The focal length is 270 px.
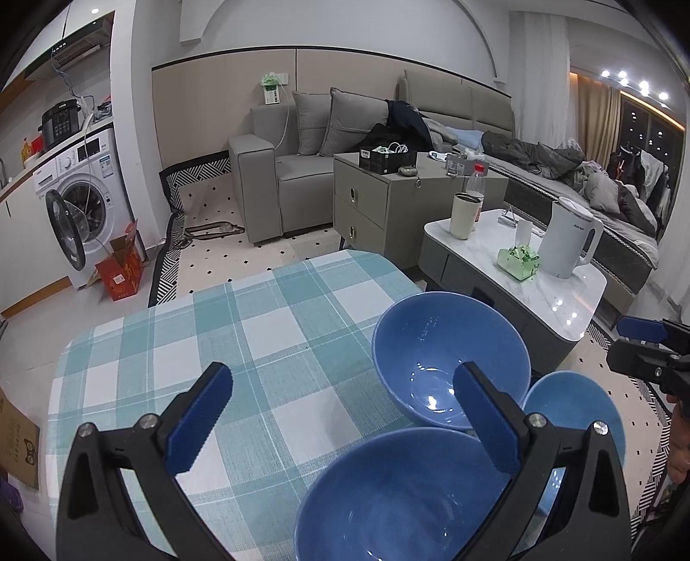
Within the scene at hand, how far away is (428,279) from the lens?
852 millimetres

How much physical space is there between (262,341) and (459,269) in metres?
0.59

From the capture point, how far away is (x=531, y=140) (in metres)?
2.29

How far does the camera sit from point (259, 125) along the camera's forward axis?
1497mm

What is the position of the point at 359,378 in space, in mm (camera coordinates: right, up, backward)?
(20, -112, -308)

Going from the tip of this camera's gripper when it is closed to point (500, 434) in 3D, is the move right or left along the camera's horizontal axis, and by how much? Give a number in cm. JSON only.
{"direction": "right", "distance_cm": 5.4}

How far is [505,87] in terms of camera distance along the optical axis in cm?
214.0

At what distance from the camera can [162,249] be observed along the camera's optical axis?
129.3 cm

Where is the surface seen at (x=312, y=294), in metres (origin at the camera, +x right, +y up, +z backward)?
(-0.050, -0.012, -0.425)

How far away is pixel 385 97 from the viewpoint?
5.962ft

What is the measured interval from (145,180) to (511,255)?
168.2 centimetres

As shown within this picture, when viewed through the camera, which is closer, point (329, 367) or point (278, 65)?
point (329, 367)

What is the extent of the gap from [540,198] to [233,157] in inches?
67.36

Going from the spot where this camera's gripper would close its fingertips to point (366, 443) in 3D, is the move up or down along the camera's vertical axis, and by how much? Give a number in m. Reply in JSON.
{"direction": "down", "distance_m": 0.079}

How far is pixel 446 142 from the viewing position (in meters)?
1.48

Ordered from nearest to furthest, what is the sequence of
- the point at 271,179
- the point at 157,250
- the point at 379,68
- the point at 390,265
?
the point at 390,265, the point at 271,179, the point at 157,250, the point at 379,68

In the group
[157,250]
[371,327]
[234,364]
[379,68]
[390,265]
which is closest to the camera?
[234,364]

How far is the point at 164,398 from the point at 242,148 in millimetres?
1233

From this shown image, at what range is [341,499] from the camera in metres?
0.16

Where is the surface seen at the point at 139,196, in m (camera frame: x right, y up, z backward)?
(-1.125, 0.494, -1.077)

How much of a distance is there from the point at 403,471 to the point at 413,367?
0.13 meters

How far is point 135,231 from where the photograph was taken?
42.51 inches

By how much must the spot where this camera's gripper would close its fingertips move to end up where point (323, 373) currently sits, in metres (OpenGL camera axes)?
(-0.024, -0.072, -0.182)

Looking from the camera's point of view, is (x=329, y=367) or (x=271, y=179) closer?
(x=329, y=367)

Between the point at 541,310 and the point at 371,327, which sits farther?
the point at 541,310

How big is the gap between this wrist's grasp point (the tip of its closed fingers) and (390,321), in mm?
153

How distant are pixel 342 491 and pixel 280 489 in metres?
0.09
